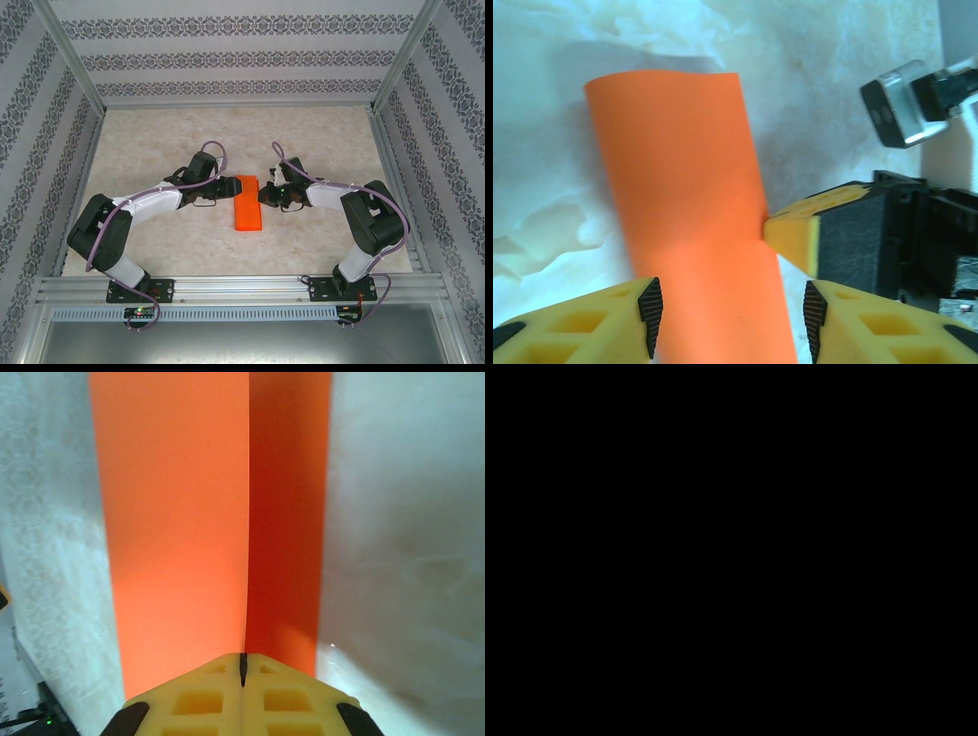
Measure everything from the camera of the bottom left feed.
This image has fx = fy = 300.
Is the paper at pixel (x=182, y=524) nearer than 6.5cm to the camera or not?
Nope.
